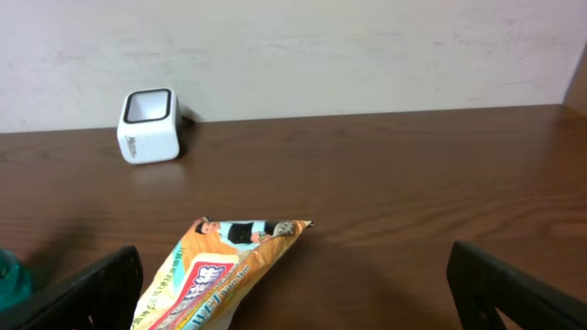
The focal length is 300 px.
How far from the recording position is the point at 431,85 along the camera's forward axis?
578 mm

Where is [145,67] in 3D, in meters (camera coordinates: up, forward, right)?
(0.179, 0.550, -0.272)

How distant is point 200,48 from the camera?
0.534m

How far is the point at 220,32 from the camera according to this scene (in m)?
0.521

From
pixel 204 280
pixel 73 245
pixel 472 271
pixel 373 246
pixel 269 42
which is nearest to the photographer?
pixel 472 271

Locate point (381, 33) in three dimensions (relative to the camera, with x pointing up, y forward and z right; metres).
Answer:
(0.230, 0.528, 0.154)

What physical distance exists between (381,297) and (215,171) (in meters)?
0.290

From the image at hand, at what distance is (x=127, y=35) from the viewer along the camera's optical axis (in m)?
0.520

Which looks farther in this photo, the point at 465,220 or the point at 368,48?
the point at 368,48

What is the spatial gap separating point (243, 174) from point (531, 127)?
0.488 metres

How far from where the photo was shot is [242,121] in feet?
1.981

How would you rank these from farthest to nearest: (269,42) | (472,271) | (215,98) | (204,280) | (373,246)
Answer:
(215,98), (269,42), (373,246), (204,280), (472,271)

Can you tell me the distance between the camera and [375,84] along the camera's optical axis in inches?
22.65

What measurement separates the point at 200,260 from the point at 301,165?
229mm

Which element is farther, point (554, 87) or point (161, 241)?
point (554, 87)

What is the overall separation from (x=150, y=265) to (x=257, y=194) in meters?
0.148

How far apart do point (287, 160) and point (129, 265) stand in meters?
0.382

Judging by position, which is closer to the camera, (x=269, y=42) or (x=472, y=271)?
(x=472, y=271)

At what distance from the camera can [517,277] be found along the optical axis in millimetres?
71

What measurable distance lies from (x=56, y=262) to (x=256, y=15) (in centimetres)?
44.7

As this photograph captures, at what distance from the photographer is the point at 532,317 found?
0.213 ft

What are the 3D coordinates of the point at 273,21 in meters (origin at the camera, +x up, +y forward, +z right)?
(0.246, 0.514, -0.034)

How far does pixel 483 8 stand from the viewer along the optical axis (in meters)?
0.513
